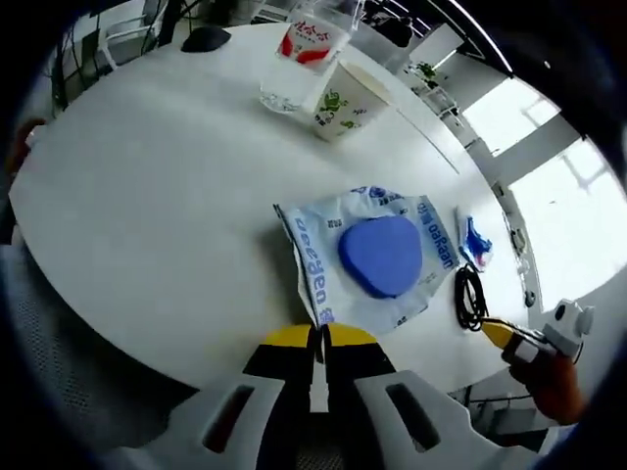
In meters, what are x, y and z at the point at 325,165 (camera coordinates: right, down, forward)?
(0.006, -0.066, 0.195)

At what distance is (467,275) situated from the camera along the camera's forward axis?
26.2 centimetres

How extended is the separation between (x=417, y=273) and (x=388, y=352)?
0.264 ft

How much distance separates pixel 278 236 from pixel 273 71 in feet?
0.527

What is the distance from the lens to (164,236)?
0.100 metres

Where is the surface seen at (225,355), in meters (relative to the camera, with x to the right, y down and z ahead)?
(-0.053, 0.070, 0.094)

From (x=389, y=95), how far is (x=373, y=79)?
2.7 centimetres

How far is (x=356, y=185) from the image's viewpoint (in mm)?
206

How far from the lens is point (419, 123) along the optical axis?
1.635 ft

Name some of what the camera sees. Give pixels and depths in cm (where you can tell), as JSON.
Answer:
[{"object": "black mouse", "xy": [206, 39]}, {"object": "clear plastic cup", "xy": [303, 54]}, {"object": "white round table", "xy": [157, 197], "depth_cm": 10.4}, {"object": "coiled black cable", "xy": [470, 294]}, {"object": "small blue packet", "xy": [475, 240], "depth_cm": 31.5}, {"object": "printed paper cup", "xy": [348, 103], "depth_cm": 16.3}]

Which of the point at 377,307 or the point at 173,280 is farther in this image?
the point at 377,307

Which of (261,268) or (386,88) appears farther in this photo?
(386,88)

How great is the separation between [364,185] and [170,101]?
223 mm

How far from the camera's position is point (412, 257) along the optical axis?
184mm

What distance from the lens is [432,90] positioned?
224.4 cm

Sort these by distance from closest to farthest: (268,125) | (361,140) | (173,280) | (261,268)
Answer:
(173,280), (261,268), (268,125), (361,140)

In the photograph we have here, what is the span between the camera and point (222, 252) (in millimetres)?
118

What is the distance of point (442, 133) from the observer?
66.2 cm
